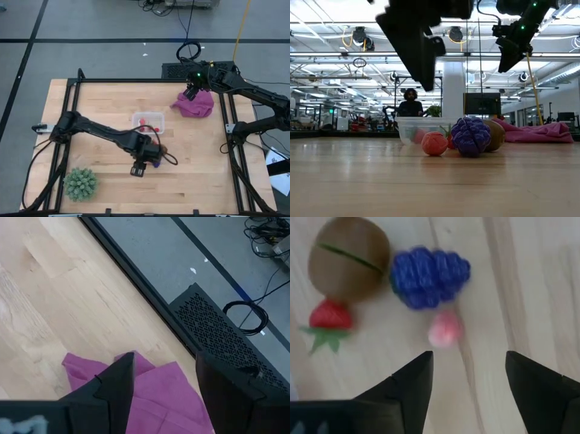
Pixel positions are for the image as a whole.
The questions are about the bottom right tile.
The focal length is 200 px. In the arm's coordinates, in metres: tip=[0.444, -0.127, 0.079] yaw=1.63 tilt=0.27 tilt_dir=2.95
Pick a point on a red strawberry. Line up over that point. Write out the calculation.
Red strawberry: pixel (330, 317)
Going straight down, the gripper lands at: (458, 340)
Offset right in the picture ≈ -0.104 m
Offset up in the picture ≈ 0.023 m
Picture right, in the arm's axes = (cos(yaw), sin(yaw)) = (cos(1.63), sin(1.63)) = (-0.059, 0.998)
Picture up, in the arm's axes = (-sin(yaw), cos(yaw)) = (-0.998, -0.059)
Move = offset right * picture right + offset up * picture up = -0.104 * (-0.059, 0.998) + 0.023 * (-0.998, -0.059) = (-0.017, -0.105) m
Target = tip + move = (0.444, -0.127) + (-0.017, -0.105) = (0.427, -0.232) m
Length of the move = sqrt((-0.017)^2 + (-0.105)^2) = 0.106 m
Already lined up (within 0.02 m)? 0.106 >= 0.02, so no
